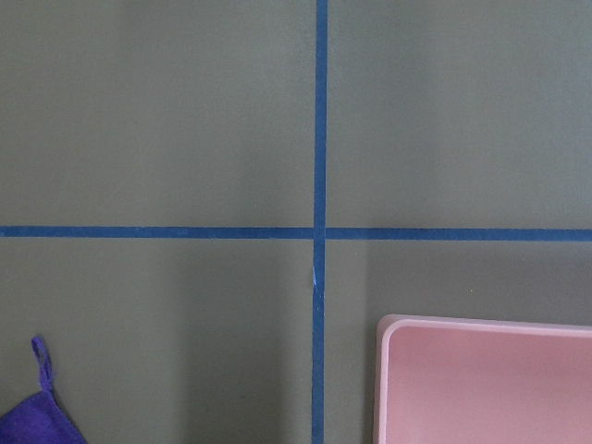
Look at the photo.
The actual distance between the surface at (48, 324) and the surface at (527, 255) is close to 419 mm.
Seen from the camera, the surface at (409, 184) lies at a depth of 369 mm.
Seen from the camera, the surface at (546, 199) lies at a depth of 360 mm.
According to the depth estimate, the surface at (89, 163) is 390 mm from the camera.
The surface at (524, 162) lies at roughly 363 mm from the camera.
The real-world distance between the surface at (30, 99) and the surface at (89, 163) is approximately 86 mm.
